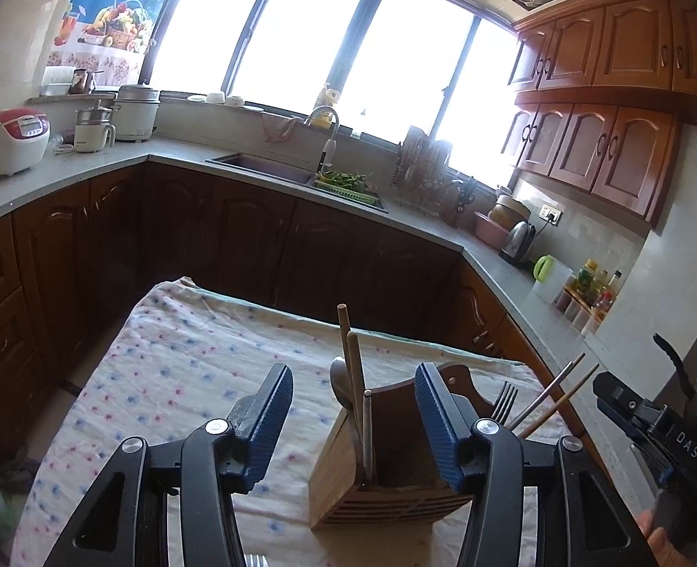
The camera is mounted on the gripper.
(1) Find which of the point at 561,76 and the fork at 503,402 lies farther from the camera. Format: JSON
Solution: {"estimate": "point at 561,76"}
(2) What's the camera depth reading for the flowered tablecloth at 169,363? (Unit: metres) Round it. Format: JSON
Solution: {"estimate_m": 0.32}
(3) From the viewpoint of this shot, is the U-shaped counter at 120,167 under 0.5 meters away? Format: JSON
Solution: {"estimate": false}
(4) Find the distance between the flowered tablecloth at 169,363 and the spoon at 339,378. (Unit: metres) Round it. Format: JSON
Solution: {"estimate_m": 0.27}
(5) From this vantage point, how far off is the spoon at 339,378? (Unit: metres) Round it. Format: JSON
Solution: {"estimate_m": 0.17}
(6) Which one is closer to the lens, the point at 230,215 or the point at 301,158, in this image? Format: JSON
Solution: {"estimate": "point at 230,215"}
